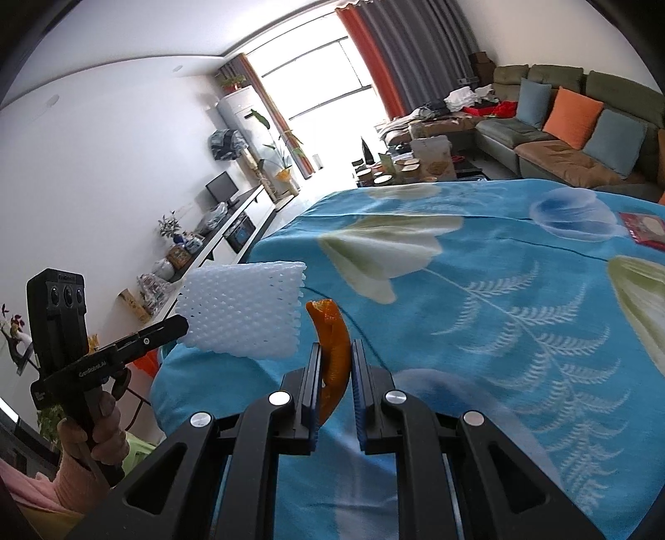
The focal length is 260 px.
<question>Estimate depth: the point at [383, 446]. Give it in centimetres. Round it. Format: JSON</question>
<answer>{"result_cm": 7}</answer>
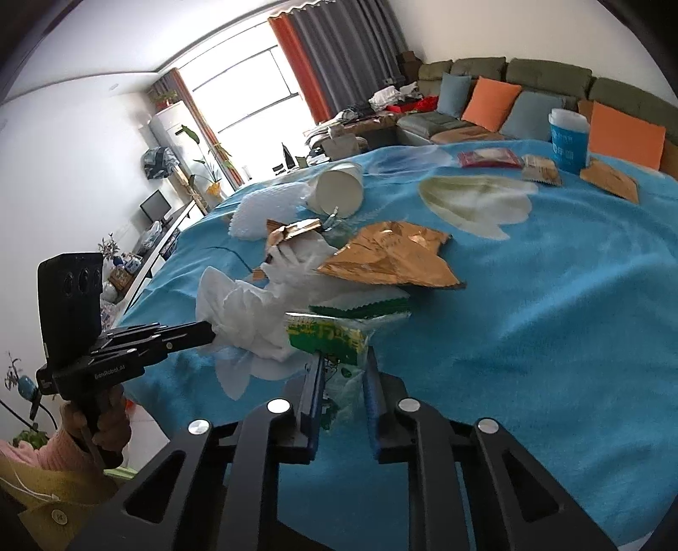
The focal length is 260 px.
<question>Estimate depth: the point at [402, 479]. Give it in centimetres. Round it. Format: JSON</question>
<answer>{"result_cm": 9}</answer>
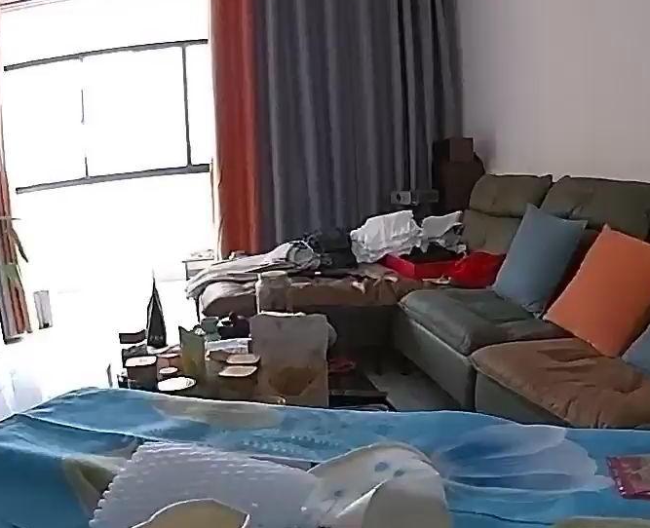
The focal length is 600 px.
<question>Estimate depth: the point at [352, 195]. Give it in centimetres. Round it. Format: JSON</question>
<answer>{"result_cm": 365}</answer>
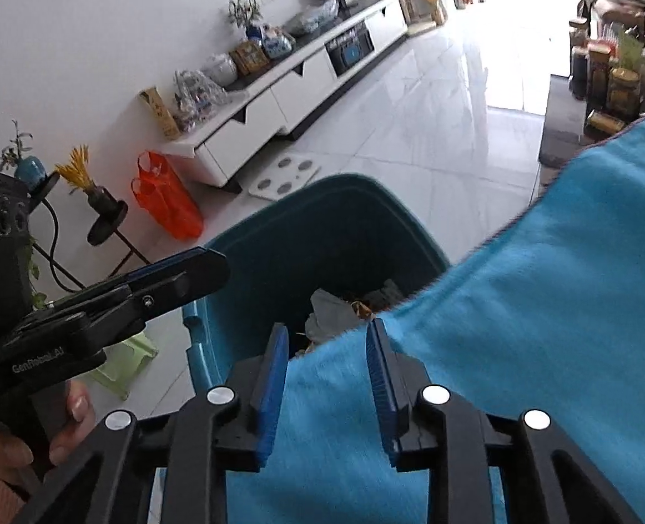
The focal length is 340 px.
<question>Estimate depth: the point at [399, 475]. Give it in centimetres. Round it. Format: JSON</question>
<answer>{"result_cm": 10}</answer>
